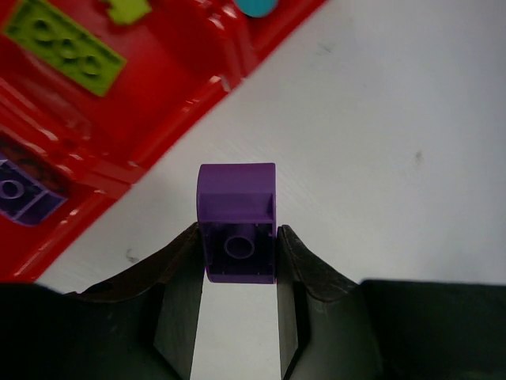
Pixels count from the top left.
Q: Actual length of the purple lego at (x=236, y=193), please.
Options: 5 cm | 3 cm
A: 5 cm
Q: What's the actual width across the purple lego at (x=236, y=193)?
Options: 6 cm | 3 cm | 2 cm | 13 cm
A: 3 cm
Q: Between the purple lego at (x=236, y=193) and the lime green lego at (x=39, y=27), which is nearer the lens?
Options: the purple lego | the lime green lego
A: the purple lego
